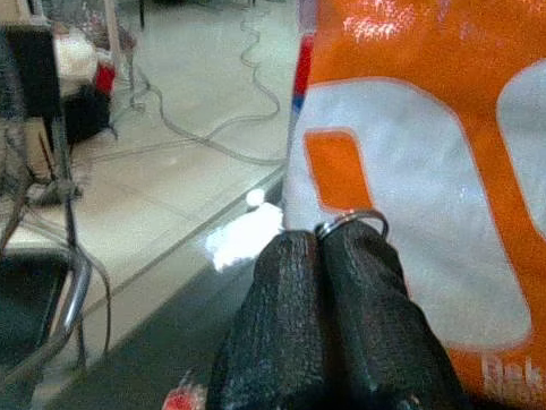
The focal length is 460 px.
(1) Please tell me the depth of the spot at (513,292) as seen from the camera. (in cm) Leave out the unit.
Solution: 24.9
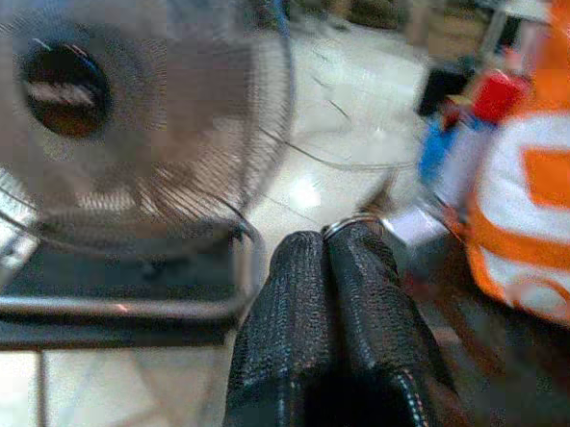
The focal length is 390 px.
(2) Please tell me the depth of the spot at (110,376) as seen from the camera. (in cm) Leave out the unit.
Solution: 83.3
